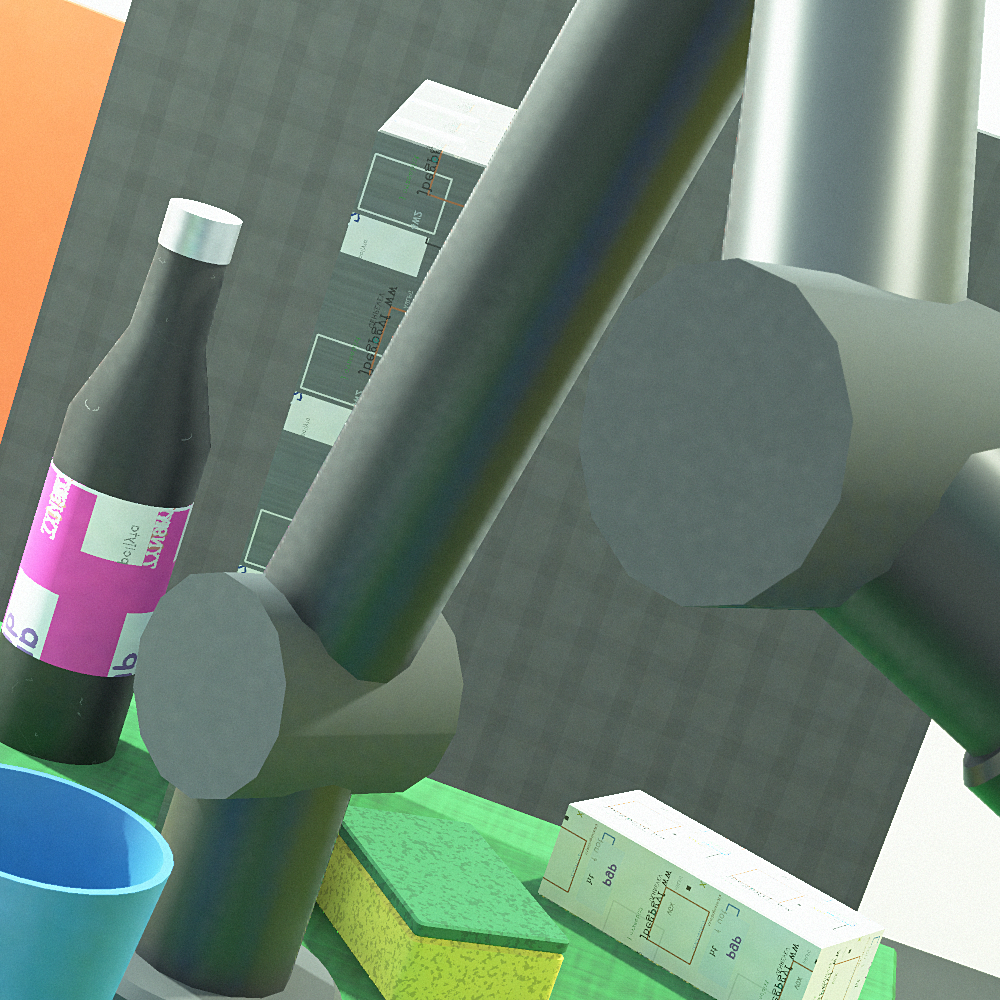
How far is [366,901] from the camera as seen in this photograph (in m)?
1.132

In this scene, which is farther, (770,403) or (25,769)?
(25,769)

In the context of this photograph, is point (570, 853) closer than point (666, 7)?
No

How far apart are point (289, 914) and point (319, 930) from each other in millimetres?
168

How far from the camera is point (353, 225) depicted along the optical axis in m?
1.078

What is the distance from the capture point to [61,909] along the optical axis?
2.725 ft

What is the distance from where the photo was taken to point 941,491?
0.625 meters

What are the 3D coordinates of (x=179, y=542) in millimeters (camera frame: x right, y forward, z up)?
(-131, 1224, -17)

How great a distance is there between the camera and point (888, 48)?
2.261 feet

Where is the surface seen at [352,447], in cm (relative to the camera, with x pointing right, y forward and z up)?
(-4.6, 93.4, 1.6)

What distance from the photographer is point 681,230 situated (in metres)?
1.619

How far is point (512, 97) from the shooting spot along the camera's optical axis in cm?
161.7

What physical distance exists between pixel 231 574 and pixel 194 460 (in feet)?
0.847

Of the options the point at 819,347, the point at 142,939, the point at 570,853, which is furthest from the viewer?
the point at 570,853

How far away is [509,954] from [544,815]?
0.586 m

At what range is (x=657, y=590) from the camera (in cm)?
63.3

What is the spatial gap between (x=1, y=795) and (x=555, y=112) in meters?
0.262

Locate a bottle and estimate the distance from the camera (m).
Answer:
(115, 507), 1.196 m

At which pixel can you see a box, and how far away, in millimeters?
(705, 905), 1212 millimeters
